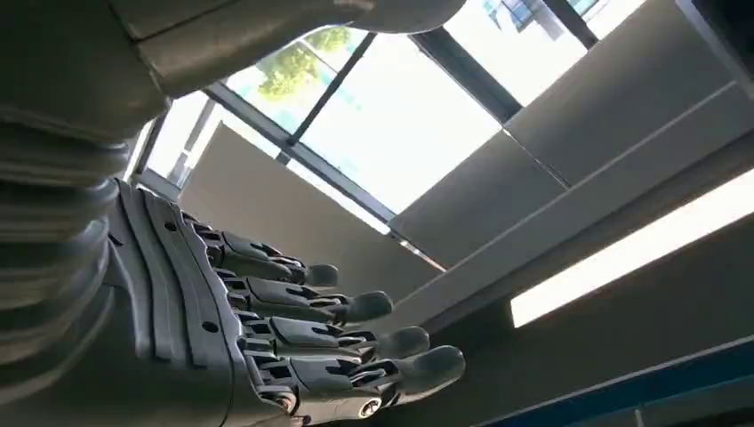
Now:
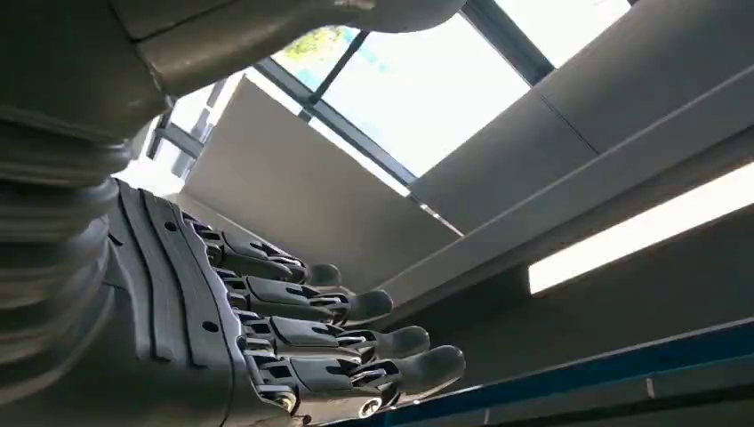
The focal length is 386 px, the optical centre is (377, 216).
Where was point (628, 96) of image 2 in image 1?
[593, 131]
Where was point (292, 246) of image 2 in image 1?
hidden
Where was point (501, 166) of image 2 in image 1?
[479, 201]
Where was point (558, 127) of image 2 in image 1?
[530, 162]
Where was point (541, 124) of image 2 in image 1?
[514, 160]
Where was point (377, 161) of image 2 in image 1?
[355, 200]
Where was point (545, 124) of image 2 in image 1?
[518, 159]
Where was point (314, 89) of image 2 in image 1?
[292, 132]
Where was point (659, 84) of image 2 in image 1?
[620, 120]
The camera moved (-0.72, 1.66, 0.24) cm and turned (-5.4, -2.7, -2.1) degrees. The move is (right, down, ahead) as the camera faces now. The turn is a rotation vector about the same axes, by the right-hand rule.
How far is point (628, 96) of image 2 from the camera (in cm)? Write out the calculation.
Match in image 1: (593, 131)
Lens distortion: small
With the camera's turn undone = (593, 131) rotated by (5.4, 2.7, 2.1) degrees = (627, 98)
Shift in y = 98 − 96 = 2 px, too small to triangulate
Depth by eye ≈ 274.7 cm
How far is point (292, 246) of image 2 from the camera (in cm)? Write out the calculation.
Match in image 1: hidden, so can't triangulate
Depth by eye ≈ 405.2 cm
